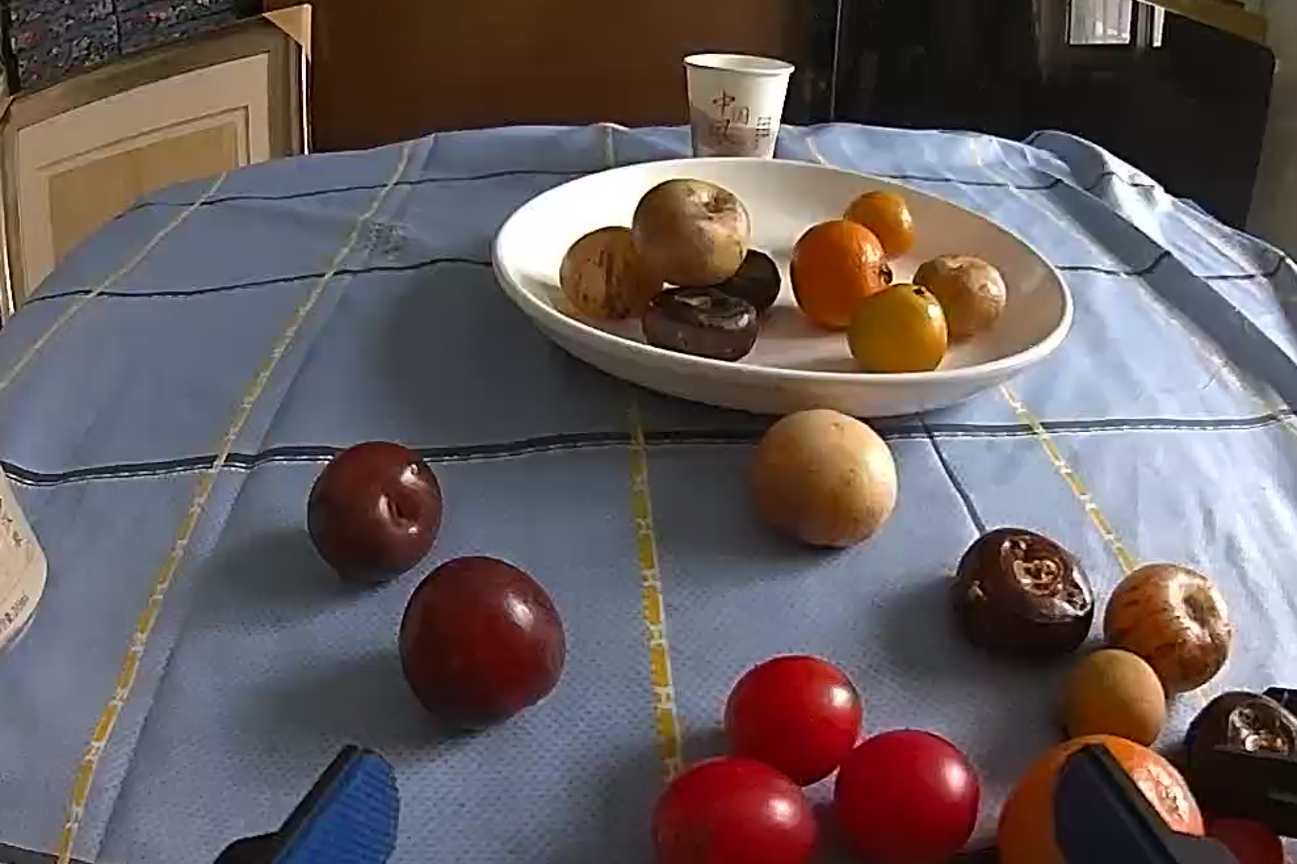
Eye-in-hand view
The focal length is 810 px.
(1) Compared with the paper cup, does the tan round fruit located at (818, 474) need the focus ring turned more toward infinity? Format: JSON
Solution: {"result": "no"}
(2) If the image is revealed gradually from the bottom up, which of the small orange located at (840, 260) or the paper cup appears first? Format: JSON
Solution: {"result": "the small orange"}
